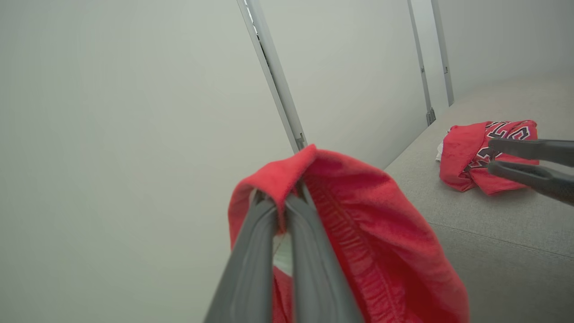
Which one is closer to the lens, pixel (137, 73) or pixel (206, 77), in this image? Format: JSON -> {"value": "pixel (137, 73)"}
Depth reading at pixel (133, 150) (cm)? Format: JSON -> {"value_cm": 48.8}
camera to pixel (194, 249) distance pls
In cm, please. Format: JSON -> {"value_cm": 57.0}
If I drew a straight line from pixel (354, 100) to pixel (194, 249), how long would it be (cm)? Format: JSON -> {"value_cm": 83.5}
